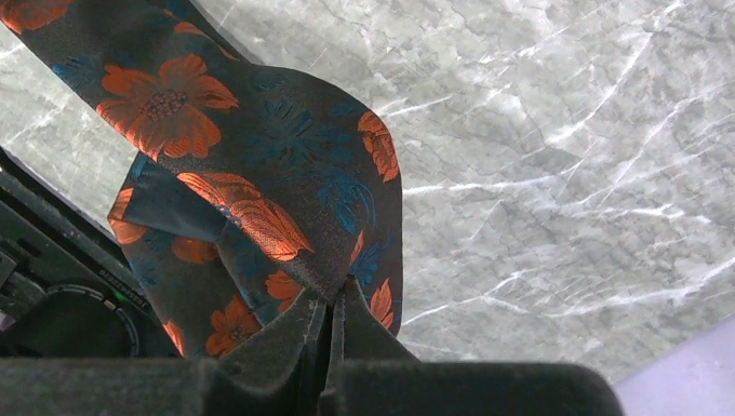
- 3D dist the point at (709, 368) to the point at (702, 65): 19 centimeters.
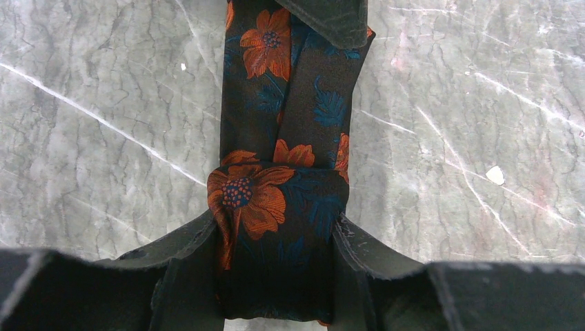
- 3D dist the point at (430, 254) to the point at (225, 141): 12 centimeters.
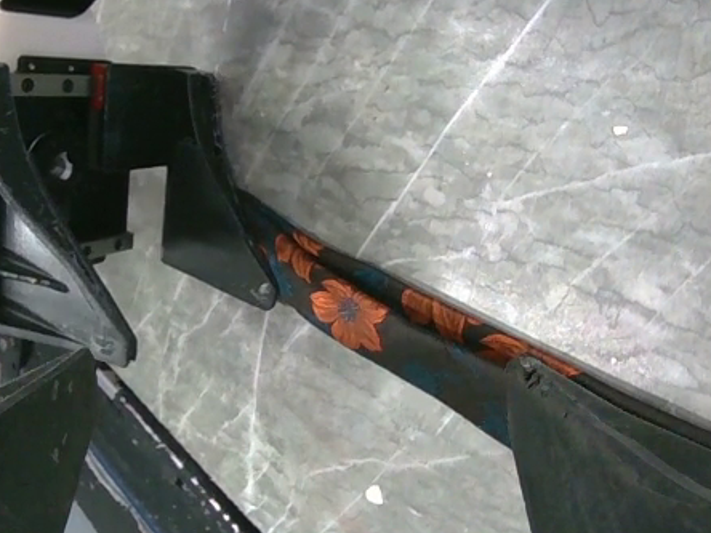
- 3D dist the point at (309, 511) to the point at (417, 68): 21 centimeters.
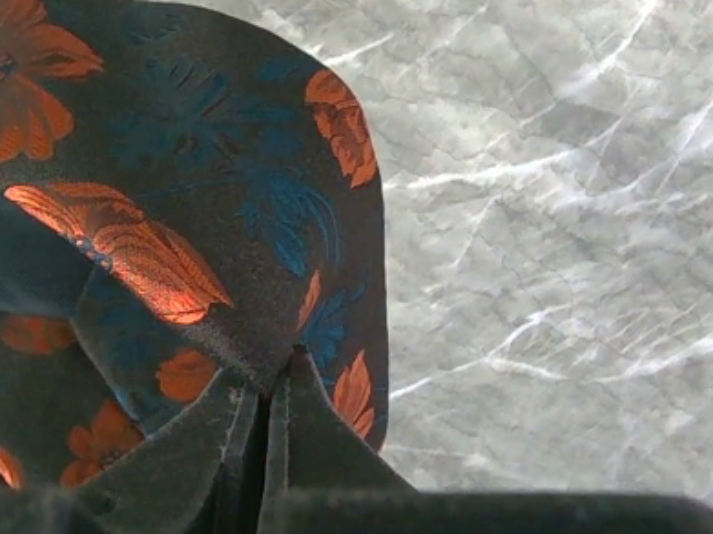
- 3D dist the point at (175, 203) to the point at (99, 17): 5 centimeters.
